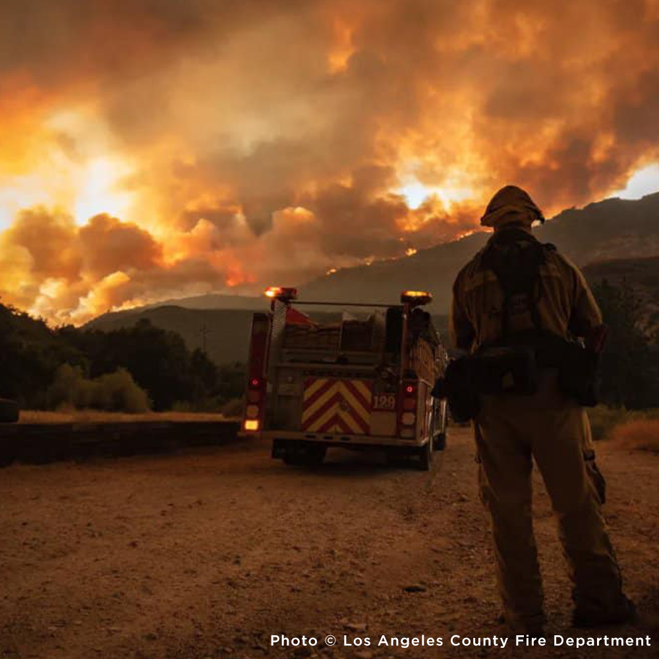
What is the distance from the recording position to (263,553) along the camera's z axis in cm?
495

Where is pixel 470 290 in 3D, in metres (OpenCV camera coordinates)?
(0.79, -0.22, 3.62)

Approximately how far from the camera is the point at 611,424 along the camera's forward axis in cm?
2114

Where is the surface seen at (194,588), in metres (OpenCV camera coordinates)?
(-0.84, 1.62, 4.05)

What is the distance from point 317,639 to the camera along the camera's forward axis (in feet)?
10.5

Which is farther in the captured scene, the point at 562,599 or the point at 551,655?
the point at 562,599

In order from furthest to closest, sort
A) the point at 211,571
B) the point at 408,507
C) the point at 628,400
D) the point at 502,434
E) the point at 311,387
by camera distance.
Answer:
the point at 628,400 → the point at 311,387 → the point at 408,507 → the point at 211,571 → the point at 502,434

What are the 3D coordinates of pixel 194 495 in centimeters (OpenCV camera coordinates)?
(-156, 192, 751)

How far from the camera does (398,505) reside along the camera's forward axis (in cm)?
727

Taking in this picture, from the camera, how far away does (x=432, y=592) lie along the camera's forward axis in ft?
13.1

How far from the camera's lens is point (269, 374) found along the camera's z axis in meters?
10.0

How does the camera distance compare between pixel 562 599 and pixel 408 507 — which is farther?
pixel 408 507

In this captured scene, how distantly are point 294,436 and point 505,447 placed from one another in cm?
679

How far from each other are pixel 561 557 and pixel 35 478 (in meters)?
6.70

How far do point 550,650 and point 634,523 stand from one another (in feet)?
12.1

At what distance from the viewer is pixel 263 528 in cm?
584

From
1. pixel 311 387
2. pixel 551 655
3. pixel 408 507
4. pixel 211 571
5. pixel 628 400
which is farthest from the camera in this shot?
pixel 628 400

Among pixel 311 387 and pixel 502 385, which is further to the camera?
pixel 311 387

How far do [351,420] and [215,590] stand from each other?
5.84m

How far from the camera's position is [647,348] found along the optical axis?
4316 centimetres

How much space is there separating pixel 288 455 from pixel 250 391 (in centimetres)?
133

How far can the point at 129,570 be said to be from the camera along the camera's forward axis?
4387mm

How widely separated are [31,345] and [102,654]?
2716cm
